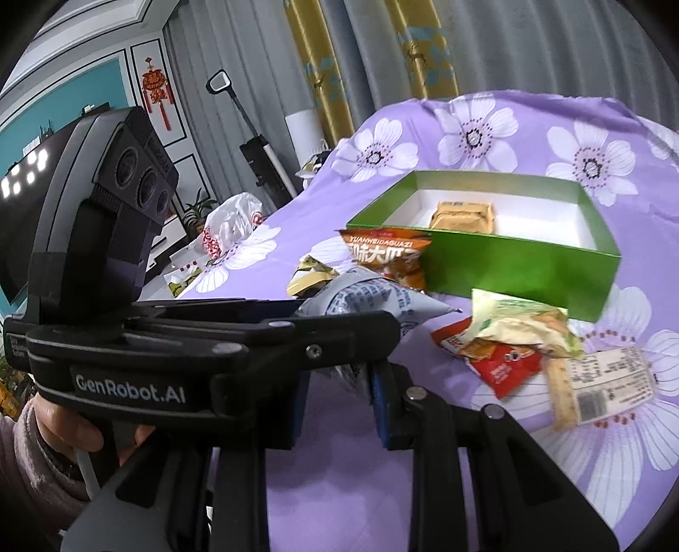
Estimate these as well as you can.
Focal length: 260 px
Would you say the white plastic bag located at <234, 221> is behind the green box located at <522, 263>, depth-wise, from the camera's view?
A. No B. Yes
B
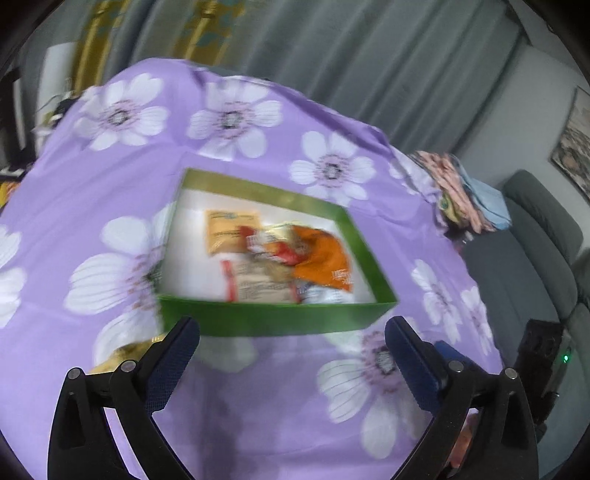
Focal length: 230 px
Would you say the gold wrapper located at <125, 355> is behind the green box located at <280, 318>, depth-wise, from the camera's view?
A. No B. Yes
A
